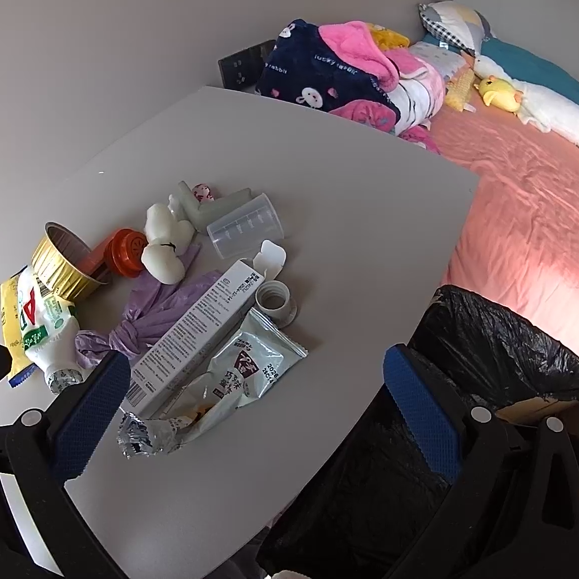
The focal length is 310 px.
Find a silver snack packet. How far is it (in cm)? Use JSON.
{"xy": [260, 353], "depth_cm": 20.3}
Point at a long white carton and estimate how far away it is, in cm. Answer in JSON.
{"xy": [165, 366], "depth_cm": 19.3}
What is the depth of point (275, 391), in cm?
20.1
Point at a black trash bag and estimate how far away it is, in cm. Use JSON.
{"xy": [500, 362], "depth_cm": 29.5}
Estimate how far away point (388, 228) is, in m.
0.265
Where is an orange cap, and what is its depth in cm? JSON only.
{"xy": [123, 251], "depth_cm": 24.4}
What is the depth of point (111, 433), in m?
0.191
